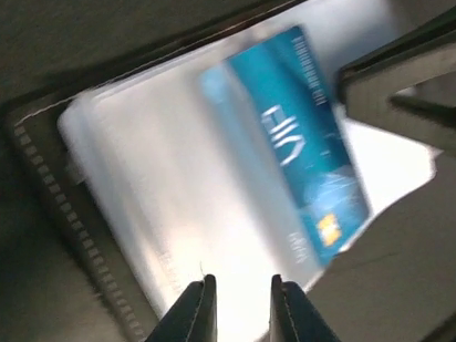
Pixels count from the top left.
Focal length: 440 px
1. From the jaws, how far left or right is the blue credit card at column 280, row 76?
right 1.2 cm
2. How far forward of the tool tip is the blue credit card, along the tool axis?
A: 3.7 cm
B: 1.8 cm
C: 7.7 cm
C
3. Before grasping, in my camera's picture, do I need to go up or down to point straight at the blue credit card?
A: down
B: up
B
